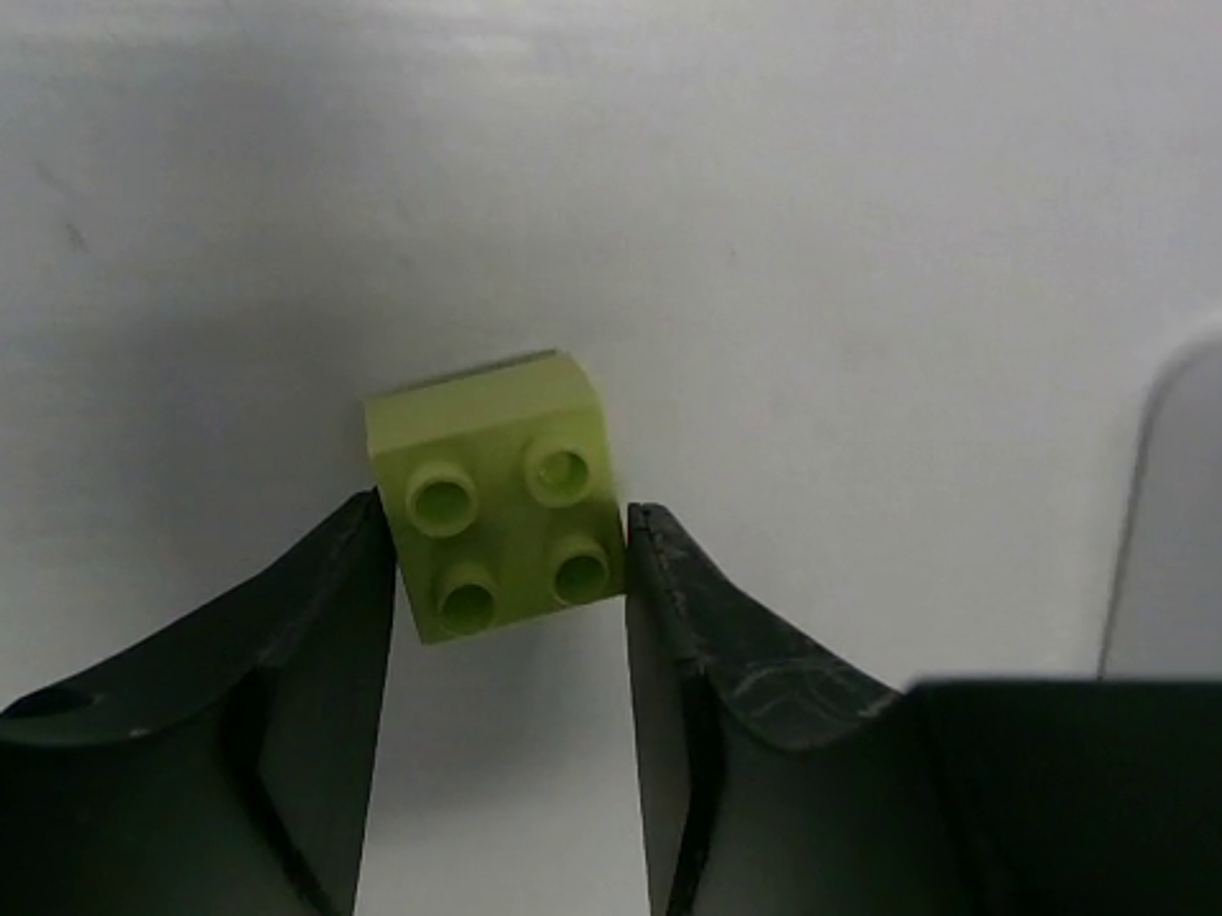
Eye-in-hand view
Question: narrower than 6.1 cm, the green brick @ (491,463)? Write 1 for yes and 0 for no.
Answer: 1

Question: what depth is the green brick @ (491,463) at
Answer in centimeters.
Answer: 13.3 cm

